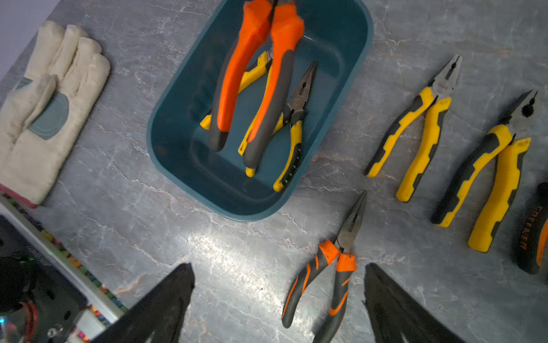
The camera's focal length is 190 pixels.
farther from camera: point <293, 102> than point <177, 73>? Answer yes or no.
yes

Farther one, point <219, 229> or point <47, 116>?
point <47, 116>

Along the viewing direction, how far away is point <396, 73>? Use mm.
246 mm

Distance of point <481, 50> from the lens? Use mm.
240 mm

